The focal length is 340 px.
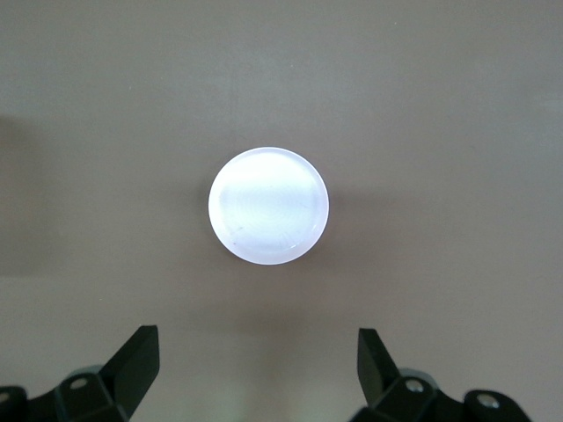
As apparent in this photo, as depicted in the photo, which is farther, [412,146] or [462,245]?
[462,245]

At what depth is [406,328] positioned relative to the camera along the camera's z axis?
595 millimetres

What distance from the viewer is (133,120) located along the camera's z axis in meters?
0.510

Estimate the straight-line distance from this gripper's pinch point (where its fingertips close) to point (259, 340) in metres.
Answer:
0.464

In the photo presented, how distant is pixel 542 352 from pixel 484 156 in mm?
382

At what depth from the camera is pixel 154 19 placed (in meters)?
0.481

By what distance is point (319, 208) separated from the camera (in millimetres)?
536

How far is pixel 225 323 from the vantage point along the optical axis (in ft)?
1.927

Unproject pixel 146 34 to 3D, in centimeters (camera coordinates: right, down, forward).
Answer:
(-19.8, -25.6, 48.5)

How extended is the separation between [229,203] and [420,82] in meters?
0.343

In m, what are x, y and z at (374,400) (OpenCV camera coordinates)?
(0.033, 0.068, 0.122)

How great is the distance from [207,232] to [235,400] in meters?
0.323

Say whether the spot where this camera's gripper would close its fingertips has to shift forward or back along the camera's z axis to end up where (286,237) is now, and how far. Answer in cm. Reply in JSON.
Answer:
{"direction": "forward", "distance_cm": 38.8}

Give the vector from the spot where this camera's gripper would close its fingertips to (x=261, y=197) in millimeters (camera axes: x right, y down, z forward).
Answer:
(-24, -84, 373)

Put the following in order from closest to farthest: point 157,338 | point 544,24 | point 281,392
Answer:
point 157,338 < point 544,24 < point 281,392

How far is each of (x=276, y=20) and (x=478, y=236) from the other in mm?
467

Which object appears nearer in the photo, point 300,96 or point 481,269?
point 300,96

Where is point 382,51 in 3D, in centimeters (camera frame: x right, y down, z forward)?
(14.4, -23.7, 49.6)

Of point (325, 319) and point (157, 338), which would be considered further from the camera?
point (325, 319)

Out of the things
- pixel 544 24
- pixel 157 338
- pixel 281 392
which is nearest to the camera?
pixel 157 338

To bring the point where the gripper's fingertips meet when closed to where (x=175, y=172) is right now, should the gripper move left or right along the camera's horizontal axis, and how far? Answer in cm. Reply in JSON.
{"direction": "left", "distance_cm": 15.8}

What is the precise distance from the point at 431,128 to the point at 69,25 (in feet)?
1.809

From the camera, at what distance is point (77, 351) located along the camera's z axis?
0.594 m

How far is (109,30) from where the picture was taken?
48.3 centimetres

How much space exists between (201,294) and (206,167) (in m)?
0.215

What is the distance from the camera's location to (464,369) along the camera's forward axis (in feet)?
2.019

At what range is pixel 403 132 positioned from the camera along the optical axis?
522 millimetres
